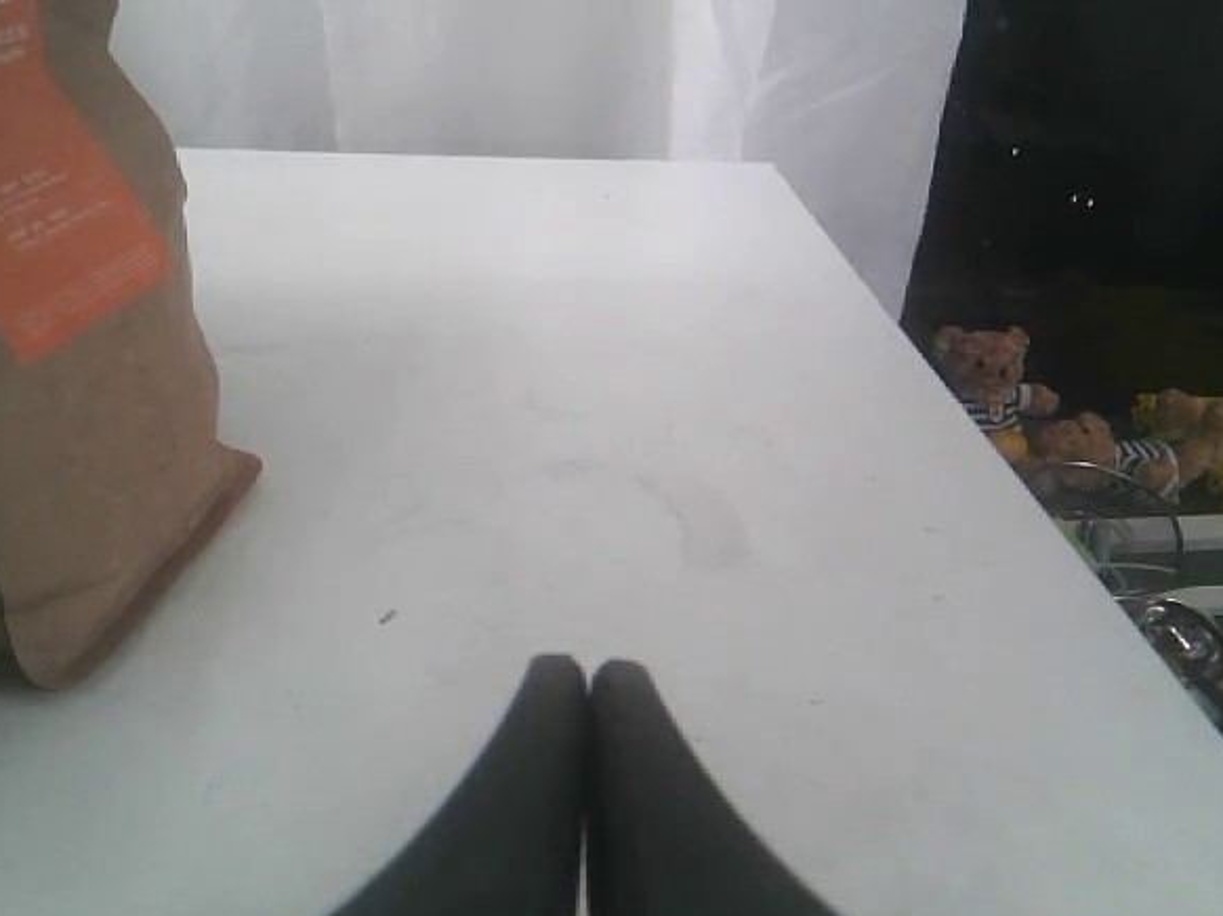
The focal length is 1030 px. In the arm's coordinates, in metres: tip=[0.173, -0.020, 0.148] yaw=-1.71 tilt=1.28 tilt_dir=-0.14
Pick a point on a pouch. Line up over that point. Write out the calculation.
Pouch: at (47, 316)
Spot straight below the gripper: below the image
Error right in the image: about -0.146 m
Error up in the image: about 0.175 m
Image right, in the arm's axes = (cos(yaw), sin(yaw)) = (cos(-1.71), sin(-1.71)) = (-0.139, -0.990)
Image up, in the arm's axes = (-sin(yaw), cos(yaw)) = (0.990, -0.139)
Move = error right * image right + error up * image up = -0.146 * (-0.139, -0.990) + 0.175 * (0.990, -0.139) = (0.194, 0.120) m
Goal = tip + move = (0.173, -0.020) + (0.194, 0.120) = (0.367, 0.100) m
Distance to move = sqrt(0.194^2 + 0.120^2) = 0.228 m
Lined up to begin with (within 0.02 m)? 0.228 >= 0.02, so no
